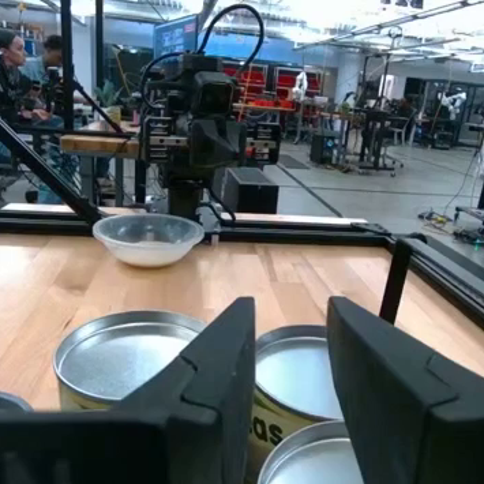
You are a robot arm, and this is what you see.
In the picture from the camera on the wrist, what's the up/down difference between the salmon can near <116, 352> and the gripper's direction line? 5.0 cm down
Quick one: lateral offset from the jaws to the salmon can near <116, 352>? 6.8 cm left
